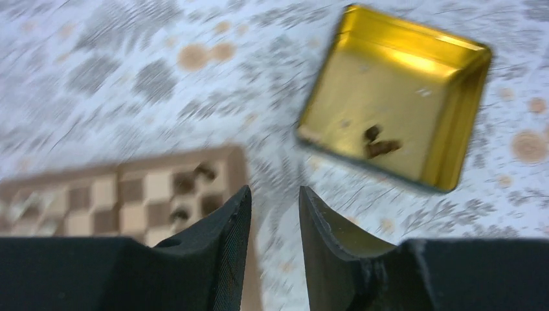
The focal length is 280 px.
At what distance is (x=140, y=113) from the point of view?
35.9cm

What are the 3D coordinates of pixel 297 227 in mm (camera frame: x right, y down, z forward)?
(23, 79, 321)

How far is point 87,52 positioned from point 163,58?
11.1 centimetres

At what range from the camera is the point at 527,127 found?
329 millimetres

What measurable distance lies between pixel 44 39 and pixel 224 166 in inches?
12.96

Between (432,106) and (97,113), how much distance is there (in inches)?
16.65

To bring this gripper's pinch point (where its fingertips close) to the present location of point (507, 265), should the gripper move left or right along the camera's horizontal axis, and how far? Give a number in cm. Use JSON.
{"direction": "right", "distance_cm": 2.7}

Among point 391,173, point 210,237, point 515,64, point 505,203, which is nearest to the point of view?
point 210,237

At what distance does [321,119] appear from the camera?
341mm

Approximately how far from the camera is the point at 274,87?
14.02 inches

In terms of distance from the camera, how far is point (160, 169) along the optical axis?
31.6cm

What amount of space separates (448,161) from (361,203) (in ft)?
0.340

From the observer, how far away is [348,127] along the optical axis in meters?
0.337

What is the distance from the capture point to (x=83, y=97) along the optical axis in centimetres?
36.8

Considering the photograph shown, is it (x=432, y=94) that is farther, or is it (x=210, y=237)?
(x=432, y=94)

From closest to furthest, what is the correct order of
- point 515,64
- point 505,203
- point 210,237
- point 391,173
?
point 210,237, point 391,173, point 505,203, point 515,64

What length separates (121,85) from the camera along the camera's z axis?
368 mm

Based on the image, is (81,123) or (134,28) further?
(134,28)

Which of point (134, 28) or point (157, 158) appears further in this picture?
point (134, 28)

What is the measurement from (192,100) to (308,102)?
15.2cm

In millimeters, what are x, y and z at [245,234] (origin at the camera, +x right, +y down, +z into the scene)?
(-13, 31, 115)

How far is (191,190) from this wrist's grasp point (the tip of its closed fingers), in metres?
0.186

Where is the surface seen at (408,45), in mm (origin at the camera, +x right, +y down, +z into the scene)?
(159, -137, 336)

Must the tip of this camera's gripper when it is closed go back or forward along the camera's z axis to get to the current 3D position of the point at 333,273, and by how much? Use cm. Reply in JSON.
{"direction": "back", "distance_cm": 8.9}

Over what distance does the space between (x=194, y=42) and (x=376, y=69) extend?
24.2 cm

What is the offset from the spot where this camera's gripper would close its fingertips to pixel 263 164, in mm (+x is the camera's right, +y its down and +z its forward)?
(-15, -11, 188)

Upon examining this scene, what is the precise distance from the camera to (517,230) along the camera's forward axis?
307 millimetres
